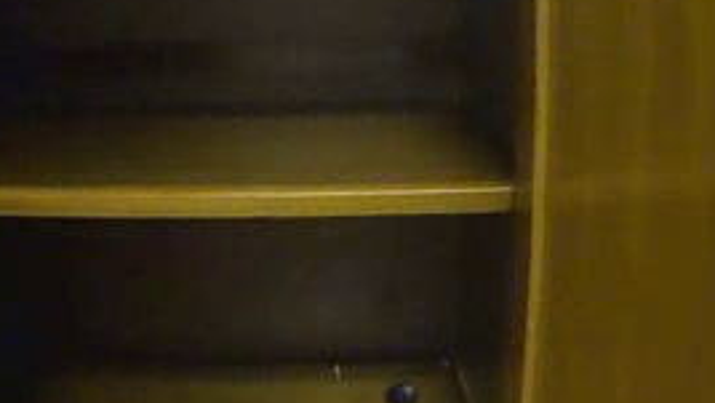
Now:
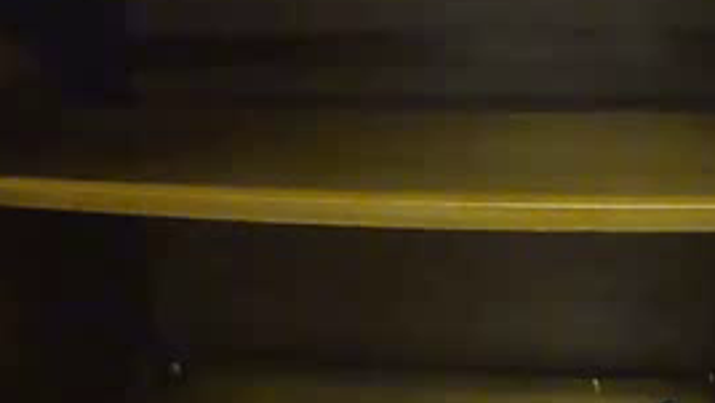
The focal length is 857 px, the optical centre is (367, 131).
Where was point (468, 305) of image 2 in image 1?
[213, 298]
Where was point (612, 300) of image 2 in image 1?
[347, 289]
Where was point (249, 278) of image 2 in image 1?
[10, 279]
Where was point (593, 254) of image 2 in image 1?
[326, 247]
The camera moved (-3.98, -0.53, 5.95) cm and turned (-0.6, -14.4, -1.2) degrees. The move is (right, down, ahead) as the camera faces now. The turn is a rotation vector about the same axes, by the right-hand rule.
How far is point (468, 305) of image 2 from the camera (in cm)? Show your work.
Same point in image 1: (213, 298)
Lens distortion: too large to triangulate
Depth ≈ 77.7 cm
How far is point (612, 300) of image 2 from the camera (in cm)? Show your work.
Same point in image 1: (347, 289)
Lens distortion: too large to triangulate
Depth ≈ 74.4 cm
